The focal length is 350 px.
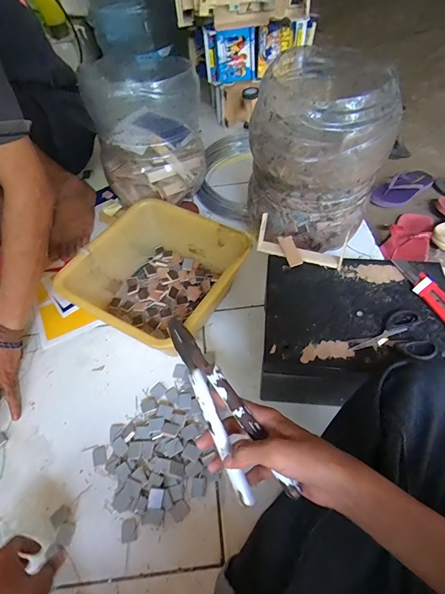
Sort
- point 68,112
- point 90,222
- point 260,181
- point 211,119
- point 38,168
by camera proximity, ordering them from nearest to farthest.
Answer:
point 38,168 < point 260,181 < point 68,112 < point 90,222 < point 211,119

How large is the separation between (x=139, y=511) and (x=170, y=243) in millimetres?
488

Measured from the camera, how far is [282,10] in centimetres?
86.5

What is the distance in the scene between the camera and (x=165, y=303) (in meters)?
0.69

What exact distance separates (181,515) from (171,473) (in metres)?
0.06

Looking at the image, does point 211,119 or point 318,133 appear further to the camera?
point 211,119

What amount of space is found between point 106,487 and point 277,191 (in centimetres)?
54.7

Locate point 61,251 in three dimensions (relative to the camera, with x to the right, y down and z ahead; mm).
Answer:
(-361, -103, 794)

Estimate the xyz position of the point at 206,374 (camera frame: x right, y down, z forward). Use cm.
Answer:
(-1.8, 8.6, 39.3)

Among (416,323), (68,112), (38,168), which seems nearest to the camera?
(416,323)

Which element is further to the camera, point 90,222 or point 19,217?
point 90,222

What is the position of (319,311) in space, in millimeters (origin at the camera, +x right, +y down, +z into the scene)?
(144, 22, 528)

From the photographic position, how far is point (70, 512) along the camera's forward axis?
508mm

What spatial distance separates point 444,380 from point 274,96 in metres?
0.44

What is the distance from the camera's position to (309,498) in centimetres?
34.6

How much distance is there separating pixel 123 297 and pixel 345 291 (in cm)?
43.2

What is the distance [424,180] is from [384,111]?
66.1 centimetres

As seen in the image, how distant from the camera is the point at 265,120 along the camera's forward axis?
1.800ft

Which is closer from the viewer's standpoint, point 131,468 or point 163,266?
point 131,468

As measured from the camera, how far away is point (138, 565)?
470mm

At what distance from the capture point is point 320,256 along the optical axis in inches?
22.63

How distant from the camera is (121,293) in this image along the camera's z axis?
2.415 ft

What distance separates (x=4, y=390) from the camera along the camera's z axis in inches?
23.50
